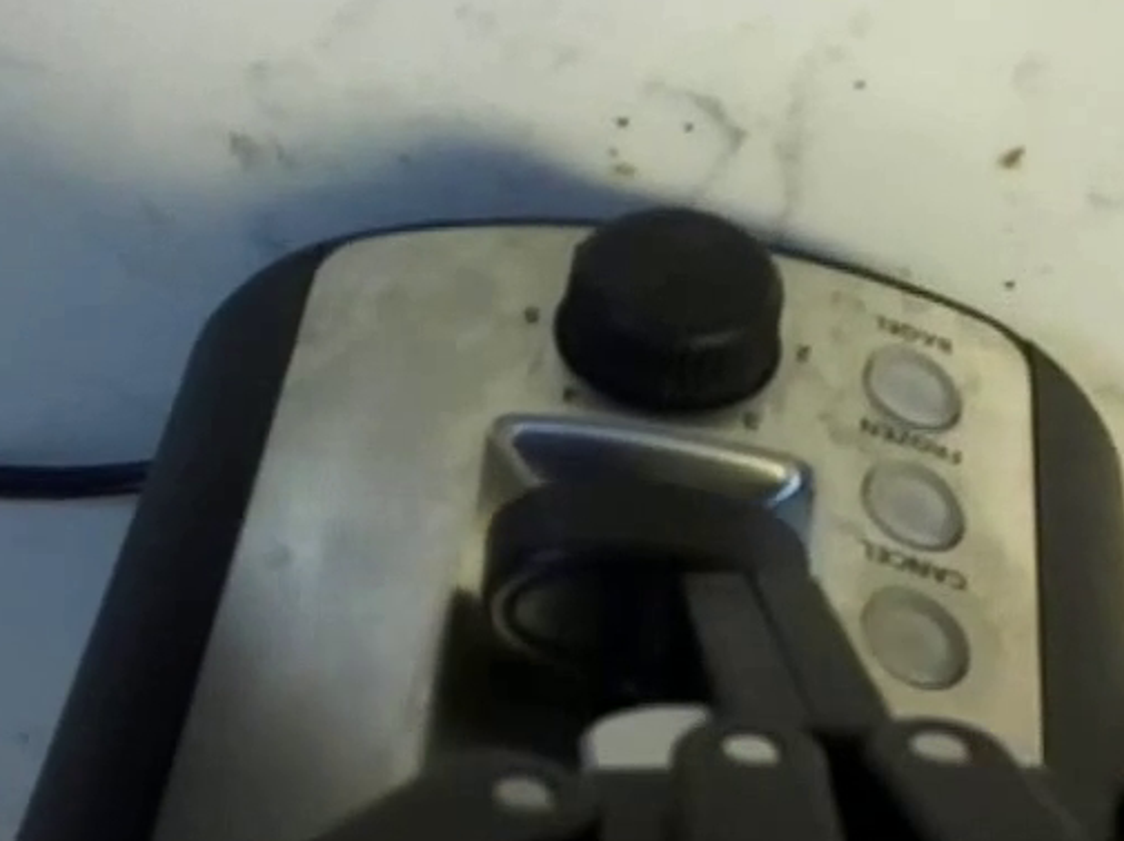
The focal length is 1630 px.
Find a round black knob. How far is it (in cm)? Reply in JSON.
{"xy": [668, 317], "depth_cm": 20.1}
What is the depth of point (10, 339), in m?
0.290
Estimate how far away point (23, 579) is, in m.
0.343
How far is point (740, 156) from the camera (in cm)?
23.6
